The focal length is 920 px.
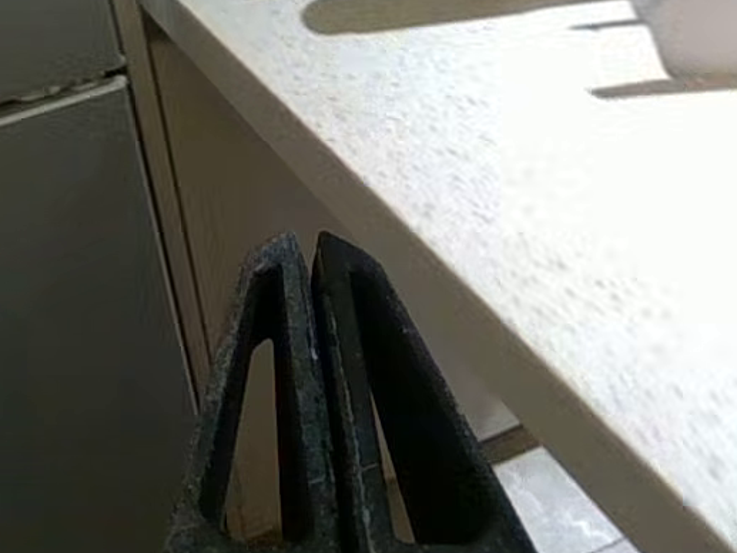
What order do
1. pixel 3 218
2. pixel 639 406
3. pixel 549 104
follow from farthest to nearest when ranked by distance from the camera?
pixel 3 218
pixel 549 104
pixel 639 406

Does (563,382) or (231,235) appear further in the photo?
(231,235)

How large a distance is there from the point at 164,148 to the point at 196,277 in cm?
15.3

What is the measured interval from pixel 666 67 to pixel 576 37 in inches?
2.80

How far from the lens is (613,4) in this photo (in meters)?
0.580

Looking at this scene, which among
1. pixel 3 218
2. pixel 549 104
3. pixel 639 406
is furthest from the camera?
pixel 3 218

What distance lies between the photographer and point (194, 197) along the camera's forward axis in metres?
0.808

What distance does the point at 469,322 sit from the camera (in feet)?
1.260

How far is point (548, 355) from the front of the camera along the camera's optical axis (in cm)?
35.2

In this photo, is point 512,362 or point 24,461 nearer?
point 512,362

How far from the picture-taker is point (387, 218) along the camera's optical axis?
1.400 feet

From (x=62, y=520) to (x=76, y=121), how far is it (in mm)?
418

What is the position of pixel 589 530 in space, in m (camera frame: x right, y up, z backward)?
(0.290, -0.341, -1.302)

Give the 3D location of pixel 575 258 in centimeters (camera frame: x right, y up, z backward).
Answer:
(8.2, 0.7, -39.5)

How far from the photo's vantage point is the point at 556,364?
34.8 centimetres

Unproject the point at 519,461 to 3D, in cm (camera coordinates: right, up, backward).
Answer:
(21.1, -26.6, -138.9)

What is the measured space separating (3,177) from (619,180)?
429mm

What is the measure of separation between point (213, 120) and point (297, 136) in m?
0.304

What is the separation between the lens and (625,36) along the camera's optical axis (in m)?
0.550

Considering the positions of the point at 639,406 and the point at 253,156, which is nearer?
the point at 639,406

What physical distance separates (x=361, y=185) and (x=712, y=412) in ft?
0.611

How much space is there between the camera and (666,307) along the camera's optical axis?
1.221 feet

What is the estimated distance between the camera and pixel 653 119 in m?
0.479
